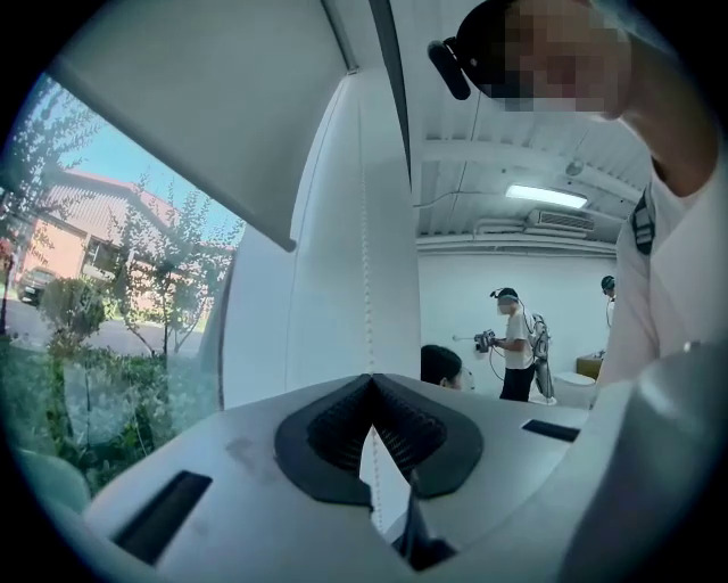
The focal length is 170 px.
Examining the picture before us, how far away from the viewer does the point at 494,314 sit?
220.5 centimetres

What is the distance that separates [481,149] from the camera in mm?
1098

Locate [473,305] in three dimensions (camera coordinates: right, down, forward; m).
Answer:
(1.606, 0.205, 2.311)

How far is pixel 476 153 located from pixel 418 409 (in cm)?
190.6

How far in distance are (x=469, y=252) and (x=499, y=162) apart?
1.503 metres

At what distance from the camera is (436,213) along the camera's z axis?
7.155ft

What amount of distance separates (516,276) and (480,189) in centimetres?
158.0

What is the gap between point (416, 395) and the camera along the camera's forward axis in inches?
2.93

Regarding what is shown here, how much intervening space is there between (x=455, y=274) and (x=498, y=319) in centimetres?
94.4

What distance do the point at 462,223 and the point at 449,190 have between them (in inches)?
30.32

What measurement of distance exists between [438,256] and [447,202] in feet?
2.902

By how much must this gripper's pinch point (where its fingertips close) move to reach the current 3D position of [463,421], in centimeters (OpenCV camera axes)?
(2.9, -0.4, -5.9)

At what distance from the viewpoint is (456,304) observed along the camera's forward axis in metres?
2.370

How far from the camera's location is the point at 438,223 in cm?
241.2

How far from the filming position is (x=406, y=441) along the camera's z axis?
69 mm

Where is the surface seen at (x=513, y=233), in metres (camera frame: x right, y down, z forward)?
(2.173, -0.854, 2.000)

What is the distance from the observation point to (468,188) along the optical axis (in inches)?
65.34

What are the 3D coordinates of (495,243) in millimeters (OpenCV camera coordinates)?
(1852, -700, 2072)

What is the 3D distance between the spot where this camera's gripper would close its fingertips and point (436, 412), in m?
0.055

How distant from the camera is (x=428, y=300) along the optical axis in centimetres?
246.8
